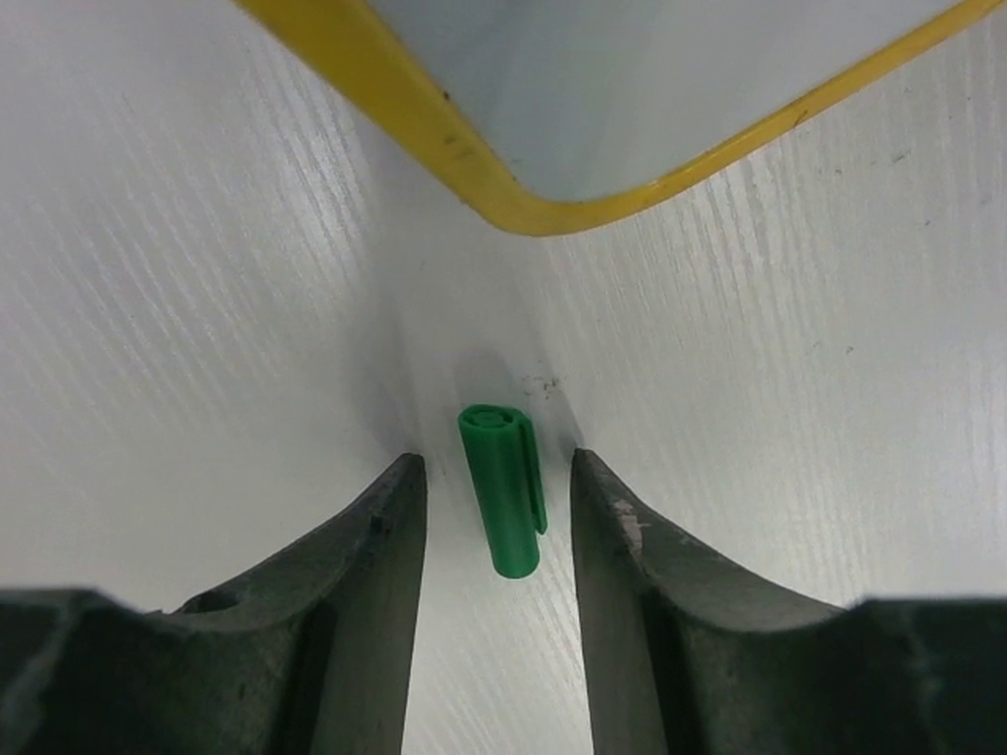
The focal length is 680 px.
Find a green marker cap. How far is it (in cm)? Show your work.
Position in the image: (507, 510)
Edges: (477, 496), (541, 480)
Size in the image = sqrt((541 - 477)^2 + (496 - 480)^2) = 66 px
Physical size ≈ 1.4 cm
Distance from the camera = focal length * physical size / size in the image = 680 * 1.4 / 66 = 14.4 cm
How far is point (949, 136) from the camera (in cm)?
11.8
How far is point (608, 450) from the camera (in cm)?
14.8
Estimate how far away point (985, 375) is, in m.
0.14
